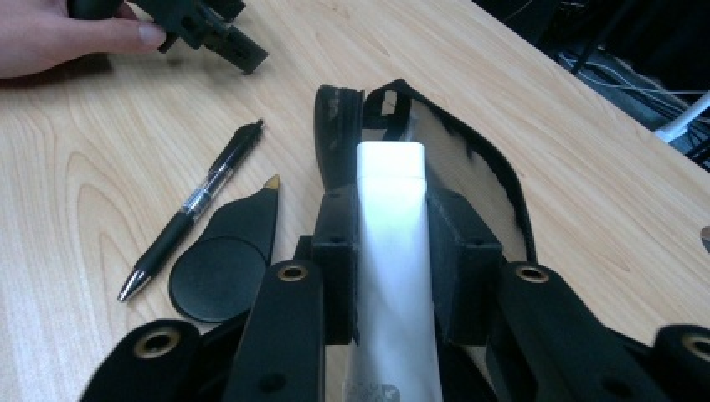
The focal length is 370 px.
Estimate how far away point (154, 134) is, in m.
0.251
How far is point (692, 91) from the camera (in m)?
1.623
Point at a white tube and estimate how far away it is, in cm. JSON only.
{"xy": [392, 365], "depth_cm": 8.4}
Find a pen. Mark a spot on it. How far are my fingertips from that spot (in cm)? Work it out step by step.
Where the fingertips would meet: pixel (383, 221), depth ≈ 11.2 cm
Pen: pixel (151, 262), depth ≈ 19.0 cm
Ahead = object depth − fingertip depth = 19.0 − 11.2 = 7.8 cm
Right of the fingertips ≈ -11.5 cm
Down from the fingertips ≈ 2.6 cm
Total distance = √(ahead² + right² + down²) = √(7.8² + (-11.5)² + 2.6²) = 14.1 cm
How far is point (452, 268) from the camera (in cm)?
7.7
